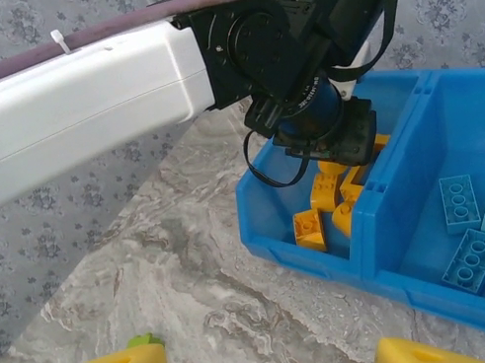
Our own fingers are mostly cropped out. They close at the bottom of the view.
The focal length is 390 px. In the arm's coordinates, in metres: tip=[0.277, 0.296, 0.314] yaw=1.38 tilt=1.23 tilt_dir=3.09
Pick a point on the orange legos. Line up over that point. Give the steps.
Orange legos: pixel (310, 228)
Going straight down, the gripper lands: below the image
Error right in the image ~ -0.051 m
Error up in the image ~ 0.268 m
Image right, in the arm's axes = (cos(yaw), sin(yaw)) = (cos(1.38), sin(1.38)) = (0.190, 0.982)
Image up, in the arm's axes = (-sin(yaw), cos(yaw)) = (-0.982, 0.190)
Move = error right * image right + error up * image up = -0.051 * (0.190, 0.982) + 0.268 * (-0.982, 0.190) = (-0.273, 0.001) m
Target = tip + move = (0.277, 0.296) + (-0.273, 0.001) = (0.004, 0.297) m
Length of the move = sqrt((-0.273)**2 + 0.001**2) = 0.273 m
Lined up before the move (within 0.02 m)? 0.273 >= 0.02, so no
